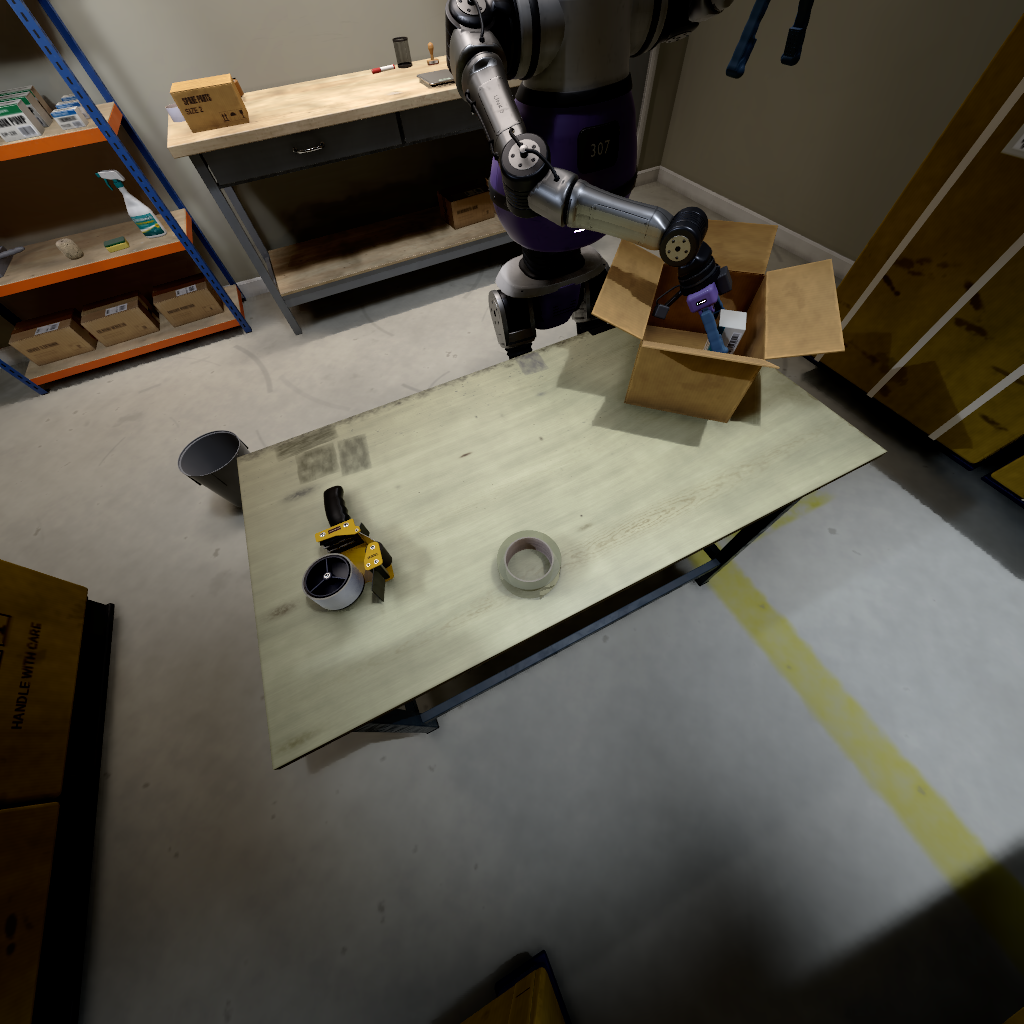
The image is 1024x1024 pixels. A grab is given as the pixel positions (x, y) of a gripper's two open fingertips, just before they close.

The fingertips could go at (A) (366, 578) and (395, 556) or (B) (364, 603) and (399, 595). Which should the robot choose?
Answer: A

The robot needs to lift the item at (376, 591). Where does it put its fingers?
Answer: [[364, 572], [395, 558]]

